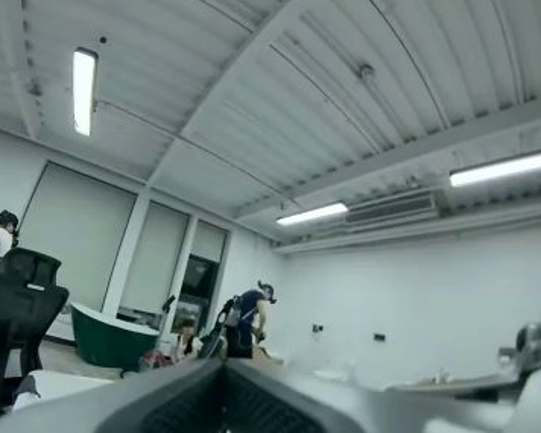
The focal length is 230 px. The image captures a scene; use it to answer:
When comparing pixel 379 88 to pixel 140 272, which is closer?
pixel 379 88

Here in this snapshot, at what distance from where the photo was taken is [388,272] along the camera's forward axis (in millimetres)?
3473

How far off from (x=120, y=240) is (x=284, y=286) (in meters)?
3.411

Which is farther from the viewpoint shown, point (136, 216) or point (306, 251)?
point (306, 251)

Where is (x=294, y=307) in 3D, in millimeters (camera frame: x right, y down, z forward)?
(520, 1818, 4442)

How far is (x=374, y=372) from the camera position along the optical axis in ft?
9.426

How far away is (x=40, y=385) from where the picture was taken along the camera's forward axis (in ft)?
1.693

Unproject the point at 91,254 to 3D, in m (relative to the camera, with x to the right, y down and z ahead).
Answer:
(-2.629, 0.518, 2.702)

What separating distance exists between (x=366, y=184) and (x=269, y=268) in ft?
8.952

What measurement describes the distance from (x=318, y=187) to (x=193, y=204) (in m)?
2.120

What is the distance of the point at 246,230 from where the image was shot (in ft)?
15.453

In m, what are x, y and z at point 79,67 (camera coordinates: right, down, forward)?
(-1.368, -1.222, 1.236)

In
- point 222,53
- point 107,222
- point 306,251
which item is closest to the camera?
point 222,53

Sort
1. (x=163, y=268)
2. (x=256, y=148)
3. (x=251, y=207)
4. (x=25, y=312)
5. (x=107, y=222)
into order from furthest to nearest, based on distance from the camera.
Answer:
(x=251, y=207) → (x=163, y=268) → (x=107, y=222) → (x=256, y=148) → (x=25, y=312)

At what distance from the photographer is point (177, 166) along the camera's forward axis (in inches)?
123.44

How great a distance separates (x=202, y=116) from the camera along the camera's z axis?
6.548ft

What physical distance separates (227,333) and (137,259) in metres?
1.970

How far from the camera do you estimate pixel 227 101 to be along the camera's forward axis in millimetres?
2062

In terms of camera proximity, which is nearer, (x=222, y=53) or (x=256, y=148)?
(x=222, y=53)

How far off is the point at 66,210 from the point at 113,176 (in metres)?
0.923

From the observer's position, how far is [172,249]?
3.640 metres

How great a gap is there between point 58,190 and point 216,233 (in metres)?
2.910

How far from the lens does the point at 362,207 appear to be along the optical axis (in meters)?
3.331
